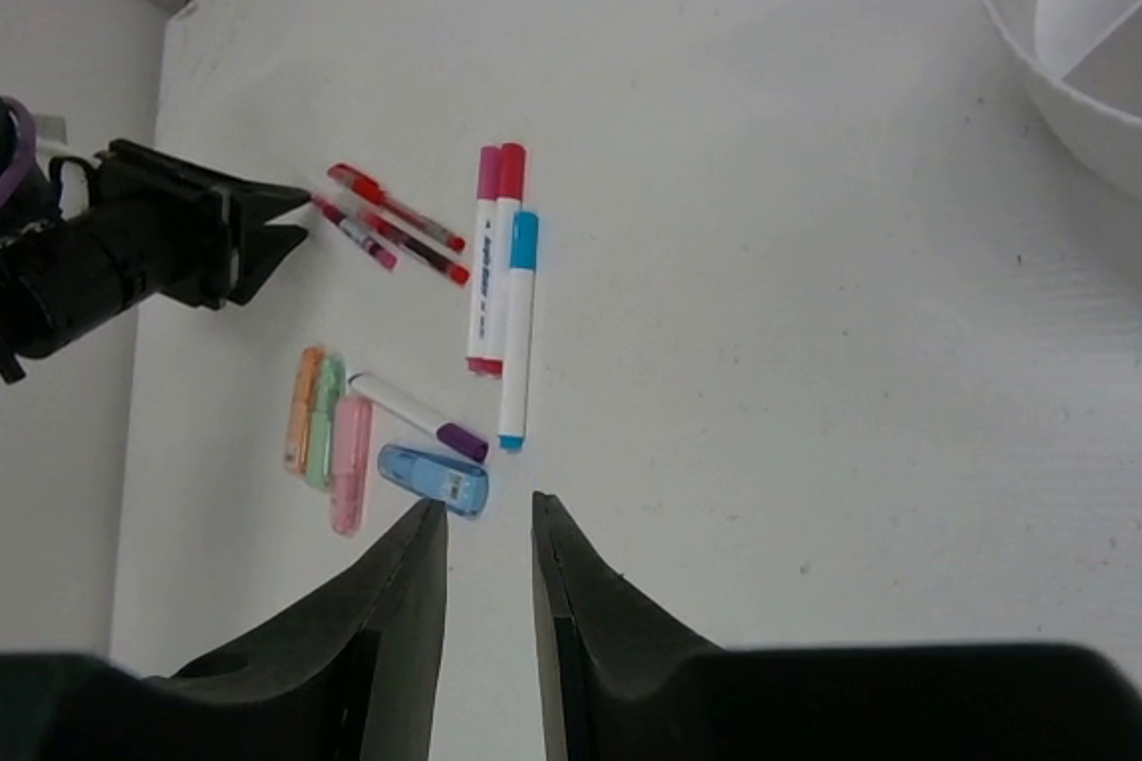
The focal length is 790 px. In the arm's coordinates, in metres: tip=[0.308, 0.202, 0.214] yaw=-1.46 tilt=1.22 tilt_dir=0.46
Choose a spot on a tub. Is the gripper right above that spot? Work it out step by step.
Tub: pixel (1069, 98)
Going straight down, the gripper lands at: (862, 540)
Gap right in the picture ≈ 0.091 m
Gap up in the picture ≈ 0.093 m
Picture right, in the arm's axes = (cos(yaw), sin(yaw)) = (cos(-1.46), sin(-1.46)) = (0.111, -0.994)
Picture up, in the arm's axes = (-sin(yaw), cos(yaw)) = (0.994, 0.111)
Move = gap right · picture right + gap up · picture up = 0.091 · (0.111, -0.994) + 0.093 · (0.994, 0.111) = (0.103, -0.080) m
Goal = tip + move = (0.308, 0.202) + (0.103, -0.080) = (0.411, 0.122) m
Length of the move = √(0.103² + (-0.080)²) = 0.130 m
Lined up (within 0.02 m)? 0.130 ≥ 0.02, so no
